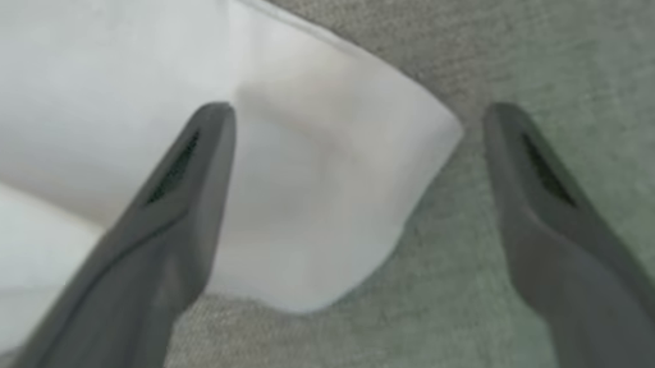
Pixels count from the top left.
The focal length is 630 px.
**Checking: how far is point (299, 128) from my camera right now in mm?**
115

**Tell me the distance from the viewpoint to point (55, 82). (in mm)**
112

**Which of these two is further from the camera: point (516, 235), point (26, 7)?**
point (26, 7)

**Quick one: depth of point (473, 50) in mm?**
108

